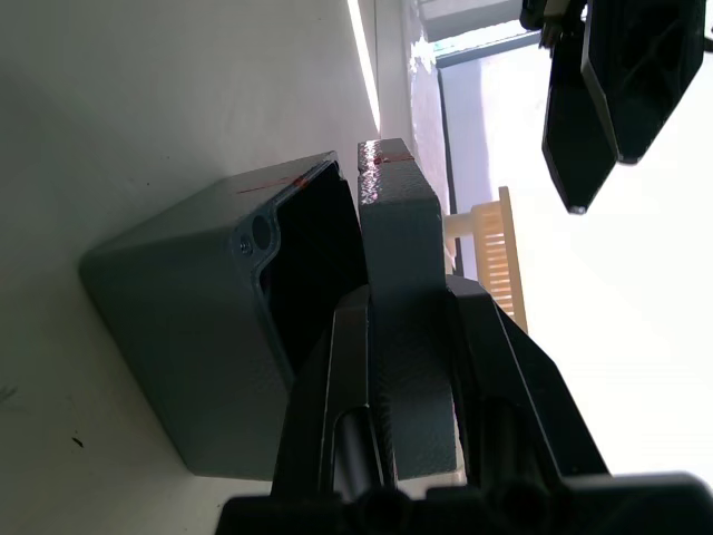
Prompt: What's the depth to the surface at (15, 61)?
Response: 9.3 centimeters

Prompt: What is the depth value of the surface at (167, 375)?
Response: 11.1 centimeters

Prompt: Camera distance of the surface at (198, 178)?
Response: 15.0 centimeters

